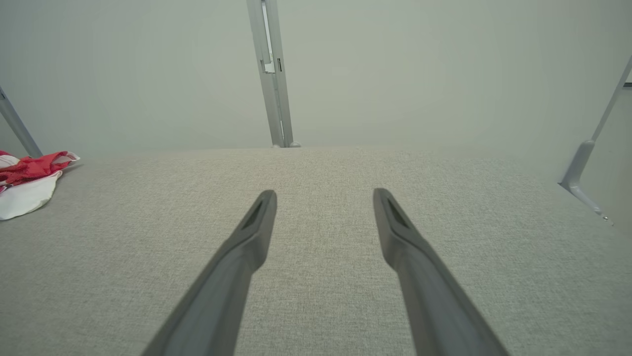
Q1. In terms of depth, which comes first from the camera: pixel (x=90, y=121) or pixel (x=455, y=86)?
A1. Pixel (x=455, y=86)

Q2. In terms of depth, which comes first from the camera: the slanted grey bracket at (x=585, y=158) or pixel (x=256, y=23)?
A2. Pixel (x=256, y=23)

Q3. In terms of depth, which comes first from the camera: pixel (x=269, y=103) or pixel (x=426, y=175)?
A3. Pixel (x=426, y=175)

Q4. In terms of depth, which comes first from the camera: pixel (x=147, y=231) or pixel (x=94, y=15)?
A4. Pixel (x=147, y=231)

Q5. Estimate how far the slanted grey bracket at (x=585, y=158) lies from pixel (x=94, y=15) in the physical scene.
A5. 158.7 cm

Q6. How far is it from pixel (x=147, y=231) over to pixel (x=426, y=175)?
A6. 37.9 cm

